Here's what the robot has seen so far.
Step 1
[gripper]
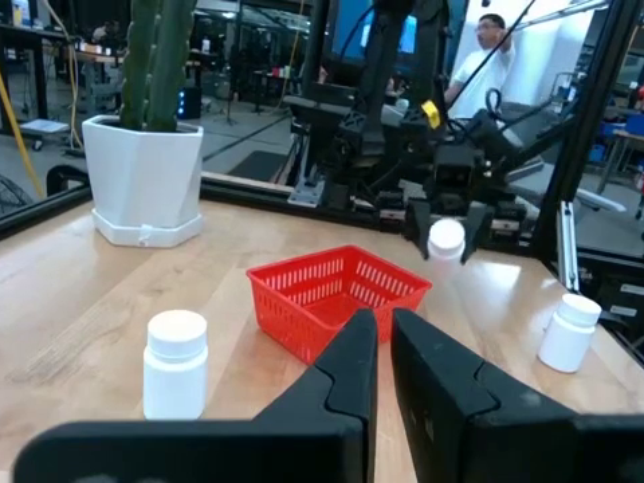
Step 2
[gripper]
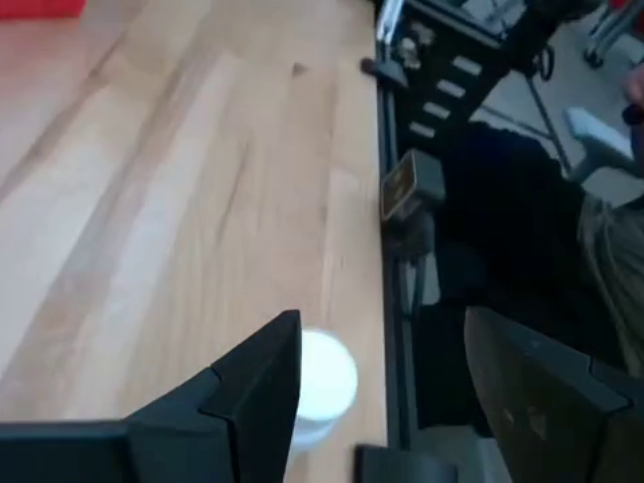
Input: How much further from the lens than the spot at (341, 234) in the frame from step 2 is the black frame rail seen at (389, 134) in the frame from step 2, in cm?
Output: 11.0
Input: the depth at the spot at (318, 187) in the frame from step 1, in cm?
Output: 82.1
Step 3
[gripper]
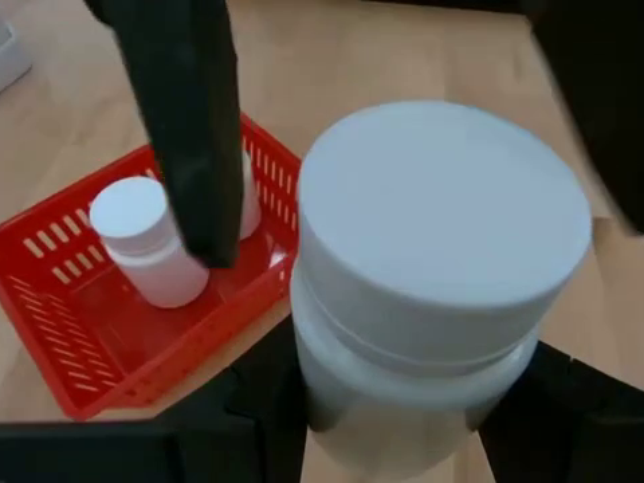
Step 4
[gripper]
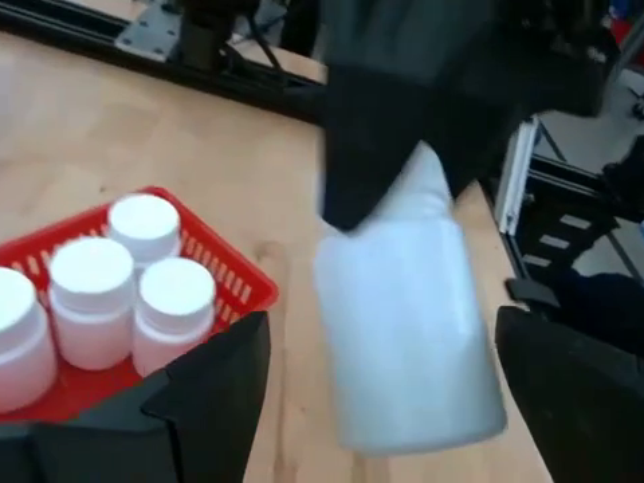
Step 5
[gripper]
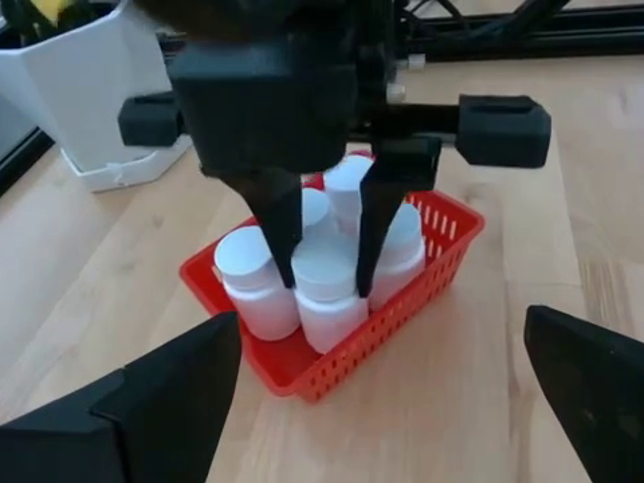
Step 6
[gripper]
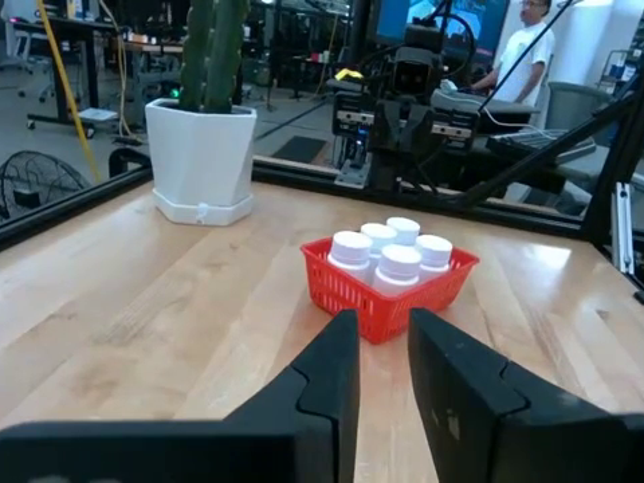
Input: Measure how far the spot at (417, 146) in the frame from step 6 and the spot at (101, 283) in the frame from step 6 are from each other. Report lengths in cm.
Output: 38.0
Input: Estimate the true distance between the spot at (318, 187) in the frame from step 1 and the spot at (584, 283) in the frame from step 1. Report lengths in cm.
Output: 50.7
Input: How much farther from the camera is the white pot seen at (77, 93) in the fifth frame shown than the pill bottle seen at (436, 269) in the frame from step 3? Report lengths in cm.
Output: 31.5
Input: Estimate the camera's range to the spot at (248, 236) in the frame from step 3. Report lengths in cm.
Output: 27.6
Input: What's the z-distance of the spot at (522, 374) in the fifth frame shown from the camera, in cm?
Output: 24.0
